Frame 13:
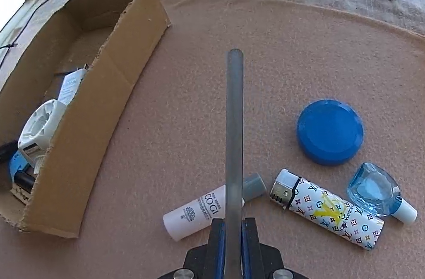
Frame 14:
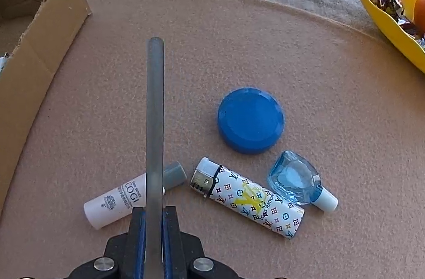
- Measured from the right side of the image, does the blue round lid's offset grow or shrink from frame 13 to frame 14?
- Grow.
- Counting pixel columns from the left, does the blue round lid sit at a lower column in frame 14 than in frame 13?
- Yes.
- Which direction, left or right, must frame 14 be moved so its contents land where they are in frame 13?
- Right.
